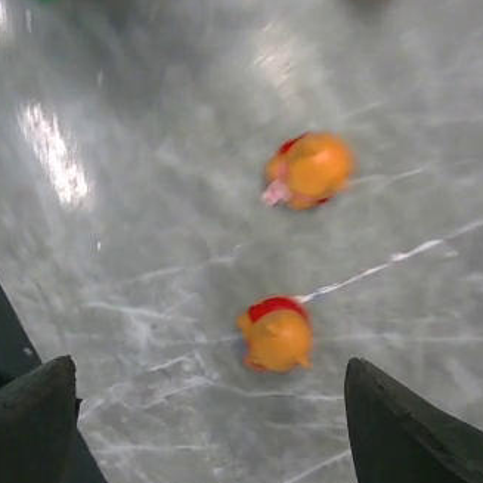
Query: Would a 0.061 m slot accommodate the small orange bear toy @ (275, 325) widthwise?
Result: yes
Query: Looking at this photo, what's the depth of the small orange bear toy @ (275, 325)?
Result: 0.225 m
